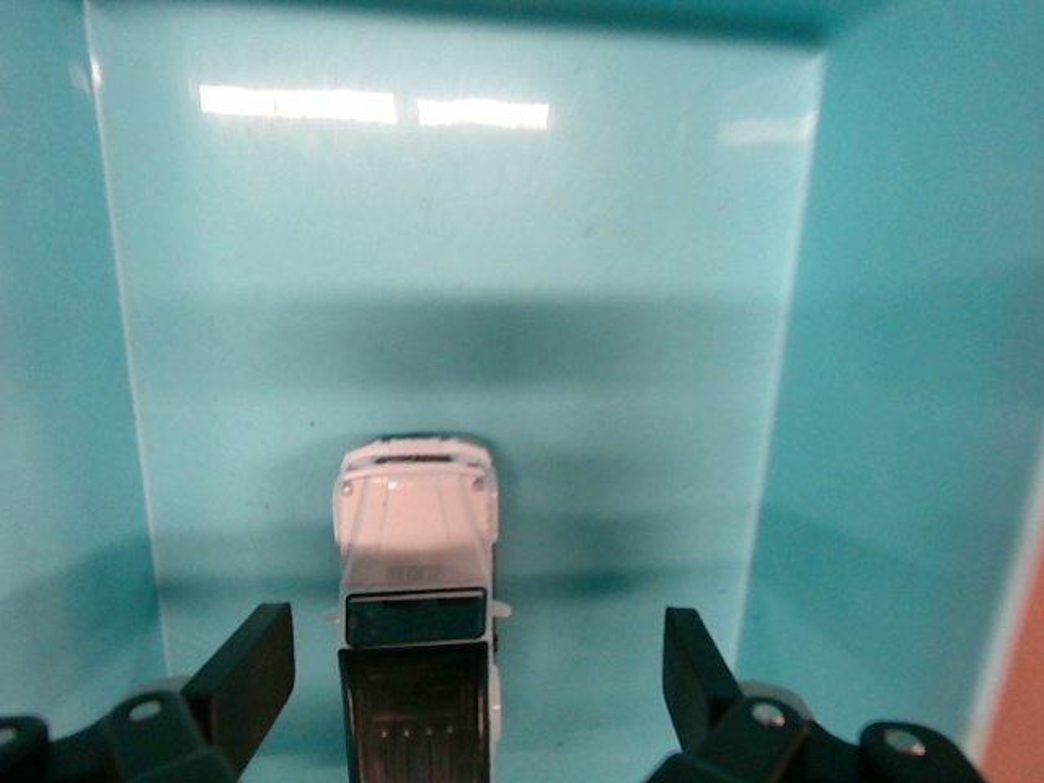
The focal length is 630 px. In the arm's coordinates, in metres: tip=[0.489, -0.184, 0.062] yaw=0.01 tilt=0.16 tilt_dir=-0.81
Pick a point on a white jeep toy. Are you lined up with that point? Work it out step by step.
White jeep toy: at (415, 561)
Spot straight below the gripper: (478, 568)
Offset right in the image ≈ -0.019 m
Offset up in the image ≈ 0.003 m
Image right, in the arm's axes = (cos(yaw), sin(yaw)) = (cos(0.01), sin(0.01)) = (1.000, 0.010)
Image up, in the arm's axes = (-sin(yaw), cos(yaw)) = (-0.010, 1.000)
Move = offset right * image right + offset up * image up = -0.019 * (1.000, 0.010) + 0.003 * (-0.010, 1.000) = (-0.019, 0.003) m
Target = tip + move = (0.489, -0.184) + (-0.019, 0.003) = (0.470, -0.181) m
Distance to move = sqrt((-0.019)^2 + 0.003^2) = 0.019 m
Lined up (within 0.02 m)? 0.019 < 0.02, so yes
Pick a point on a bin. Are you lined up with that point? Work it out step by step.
Bin: at (850, 327)
Spot straight below the gripper: (478, 568)
Offset right in the image ≈ 0.112 m
Offset up in the image ≈ 0.071 m
Image right, in the arm's axes = (cos(yaw), sin(yaw)) = (cos(0.01), sin(0.01)) = (1.000, 0.010)
Image up, in the arm's axes = (-sin(yaw), cos(yaw)) = (-0.010, 1.000)
Move = offset right * image right + offset up * image up = 0.112 * (1.000, 0.010) + 0.071 * (-0.010, 1.000) = (0.111, 0.072) m
Target = tip + move = (0.489, -0.184) + (0.111, 0.072) = (0.600, -0.112) m
Distance to move = sqrt(0.111^2 + 0.072^2) = 0.132 m
Lined up (within 0.02 m)? 0.132 >= 0.02, so no
